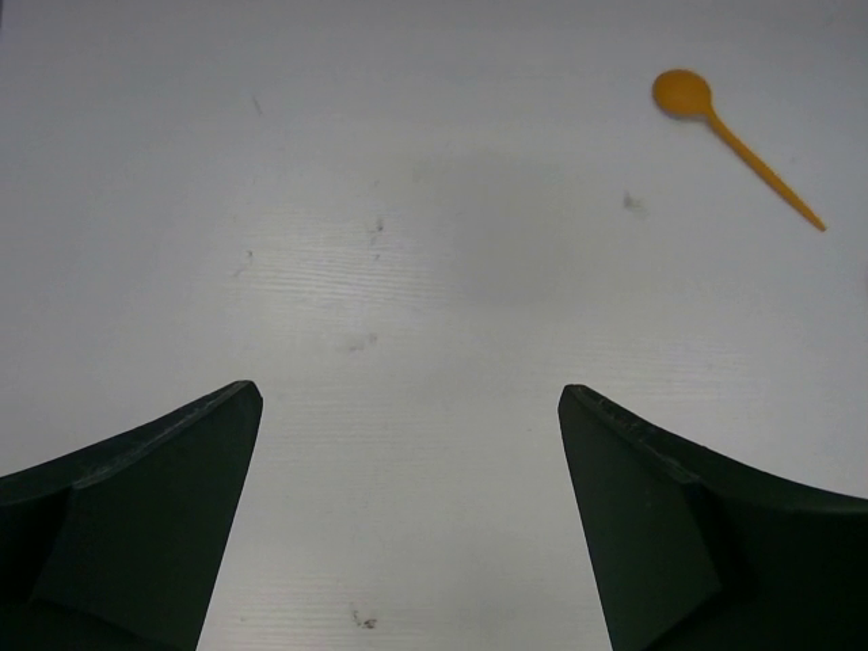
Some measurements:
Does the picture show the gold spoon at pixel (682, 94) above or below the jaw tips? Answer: The gold spoon at pixel (682, 94) appears above the jaw tips in the picture.
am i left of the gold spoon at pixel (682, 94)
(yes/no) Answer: Yes
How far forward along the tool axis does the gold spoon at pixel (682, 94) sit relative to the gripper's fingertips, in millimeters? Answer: About 322 millimeters along the axis.
